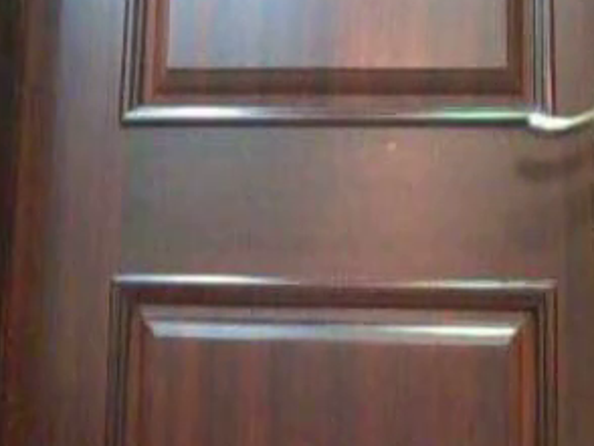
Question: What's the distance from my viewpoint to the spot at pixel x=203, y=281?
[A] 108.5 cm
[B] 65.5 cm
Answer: [B] 65.5 cm

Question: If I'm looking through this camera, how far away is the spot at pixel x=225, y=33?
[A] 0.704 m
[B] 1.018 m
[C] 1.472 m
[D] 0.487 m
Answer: [A] 0.704 m

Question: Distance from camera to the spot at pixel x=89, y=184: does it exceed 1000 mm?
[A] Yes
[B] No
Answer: [B] No

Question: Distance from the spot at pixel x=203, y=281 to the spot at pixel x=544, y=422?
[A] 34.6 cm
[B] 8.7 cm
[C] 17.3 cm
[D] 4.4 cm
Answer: [A] 34.6 cm

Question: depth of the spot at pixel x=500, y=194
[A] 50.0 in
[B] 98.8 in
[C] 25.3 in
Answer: [C] 25.3 in

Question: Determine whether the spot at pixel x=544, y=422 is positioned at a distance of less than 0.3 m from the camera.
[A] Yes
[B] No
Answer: [B] No

